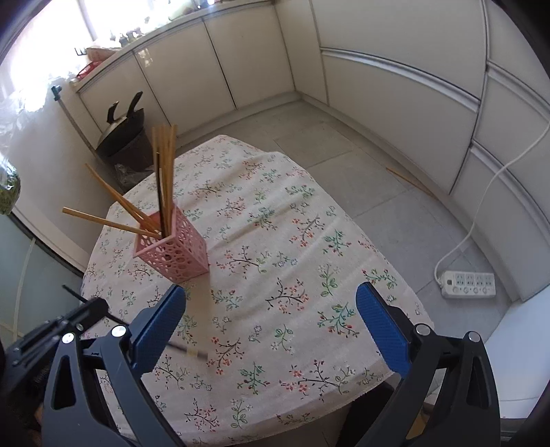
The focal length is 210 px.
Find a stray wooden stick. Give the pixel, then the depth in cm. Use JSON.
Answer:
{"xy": [409, 181], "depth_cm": 64.5}

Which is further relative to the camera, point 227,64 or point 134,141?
point 227,64

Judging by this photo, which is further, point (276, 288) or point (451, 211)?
point (451, 211)

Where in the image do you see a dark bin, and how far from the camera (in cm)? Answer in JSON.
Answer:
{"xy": [124, 148], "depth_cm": 78.9}

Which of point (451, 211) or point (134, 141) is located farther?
point (134, 141)

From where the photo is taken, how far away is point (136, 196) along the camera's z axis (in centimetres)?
49.9

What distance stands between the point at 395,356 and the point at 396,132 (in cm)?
75.6

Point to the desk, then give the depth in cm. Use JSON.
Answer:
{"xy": [309, 241], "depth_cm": 30.8}

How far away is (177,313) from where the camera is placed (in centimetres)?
9.5

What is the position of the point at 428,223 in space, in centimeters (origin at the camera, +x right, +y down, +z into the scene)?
(49.7, -1.3, 53.5)

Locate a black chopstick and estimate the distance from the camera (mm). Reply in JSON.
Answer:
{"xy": [180, 347], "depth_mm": 254}

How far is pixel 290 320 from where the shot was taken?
25.0 centimetres

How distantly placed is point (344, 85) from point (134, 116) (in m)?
0.93

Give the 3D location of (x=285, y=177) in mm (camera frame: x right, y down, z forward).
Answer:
(28, -96, 401)

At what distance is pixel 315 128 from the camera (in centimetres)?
97.2

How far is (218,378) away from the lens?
21.8 centimetres

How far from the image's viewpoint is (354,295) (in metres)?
0.24

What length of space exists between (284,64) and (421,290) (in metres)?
1.31

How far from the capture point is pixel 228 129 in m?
1.18

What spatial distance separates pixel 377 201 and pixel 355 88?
0.46 m

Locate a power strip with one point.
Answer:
[468, 284]

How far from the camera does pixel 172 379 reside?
0.733 ft
